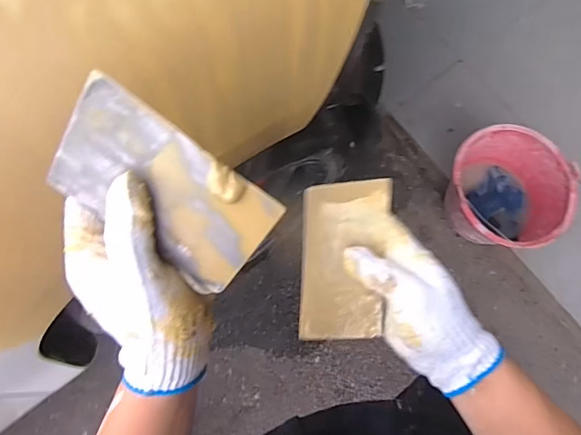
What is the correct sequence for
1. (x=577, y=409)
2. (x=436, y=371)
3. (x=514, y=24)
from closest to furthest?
(x=436, y=371) < (x=577, y=409) < (x=514, y=24)

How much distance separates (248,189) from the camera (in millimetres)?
286

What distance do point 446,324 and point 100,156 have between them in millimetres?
274

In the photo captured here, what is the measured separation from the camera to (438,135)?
1.391 metres

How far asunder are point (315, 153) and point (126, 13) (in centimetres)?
50.3

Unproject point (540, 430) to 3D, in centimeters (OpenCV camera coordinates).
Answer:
(19.0, 16.3, 34.3)

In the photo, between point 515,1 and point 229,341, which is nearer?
point 229,341

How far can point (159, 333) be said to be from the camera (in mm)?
279

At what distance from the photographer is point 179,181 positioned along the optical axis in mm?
283

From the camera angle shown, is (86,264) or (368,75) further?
(368,75)

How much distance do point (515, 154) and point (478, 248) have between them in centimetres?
28.2

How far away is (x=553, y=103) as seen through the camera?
1483 millimetres

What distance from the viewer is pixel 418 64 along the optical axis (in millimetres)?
1414

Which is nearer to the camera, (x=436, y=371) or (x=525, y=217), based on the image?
(x=436, y=371)

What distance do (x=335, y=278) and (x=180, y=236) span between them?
15.0cm

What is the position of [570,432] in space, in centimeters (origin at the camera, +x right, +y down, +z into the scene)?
(21.0, 16.2, 33.8)

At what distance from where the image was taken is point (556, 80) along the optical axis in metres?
1.482

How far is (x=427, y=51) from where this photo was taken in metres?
1.479

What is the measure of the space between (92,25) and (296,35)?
0.708 feet

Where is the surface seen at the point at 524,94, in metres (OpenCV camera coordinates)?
(0.794, -0.420, 1.528)

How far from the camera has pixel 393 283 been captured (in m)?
0.356

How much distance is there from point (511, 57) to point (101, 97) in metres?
1.617

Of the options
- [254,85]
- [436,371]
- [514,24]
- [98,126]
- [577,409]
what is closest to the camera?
[98,126]
